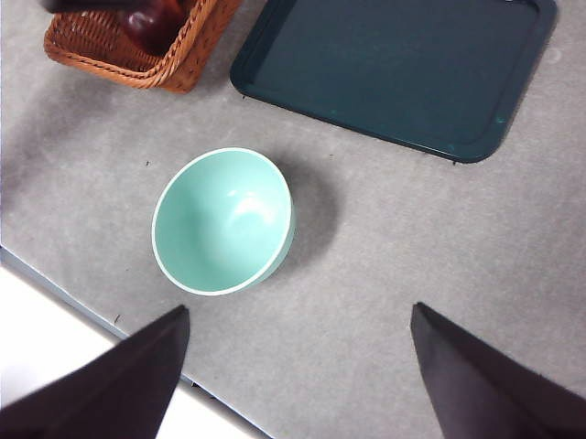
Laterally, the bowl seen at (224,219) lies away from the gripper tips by 2.7in left.
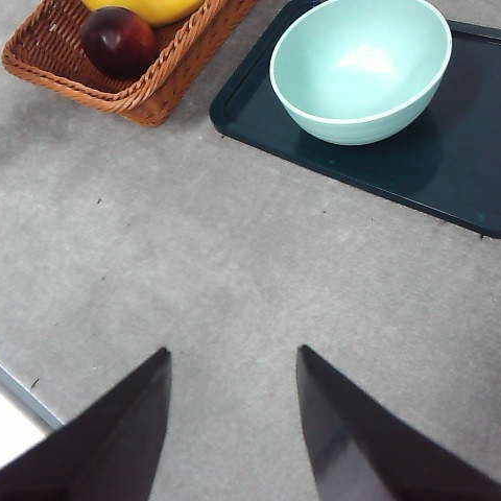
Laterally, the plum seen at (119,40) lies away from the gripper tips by 3.8in left.
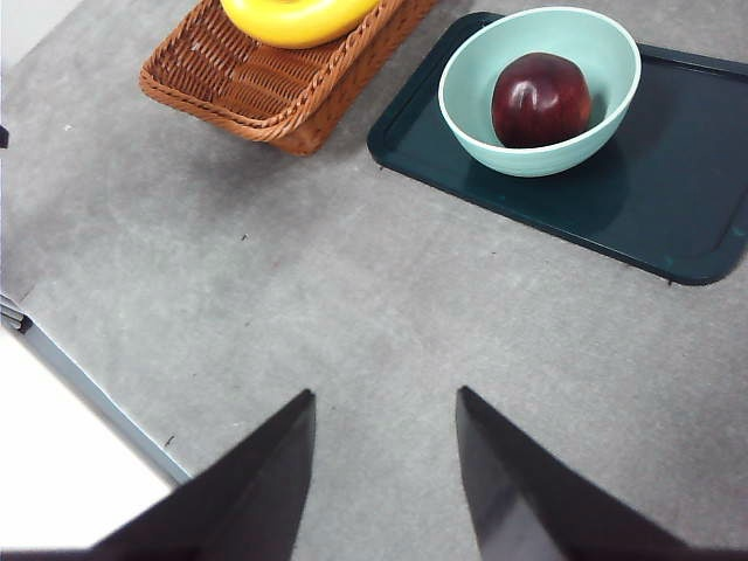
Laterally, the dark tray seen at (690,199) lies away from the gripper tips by 7.3in right.
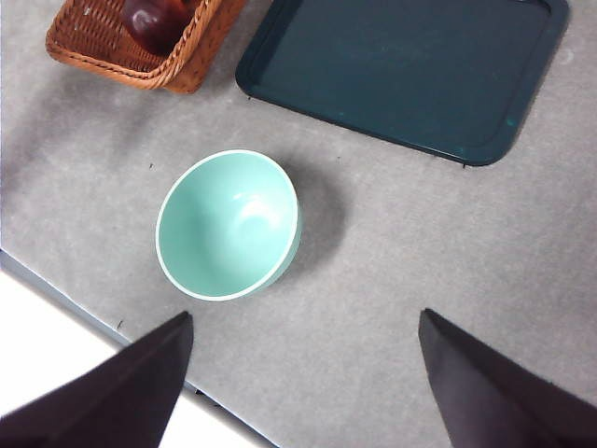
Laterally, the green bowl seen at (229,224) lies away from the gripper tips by 2.7in left.
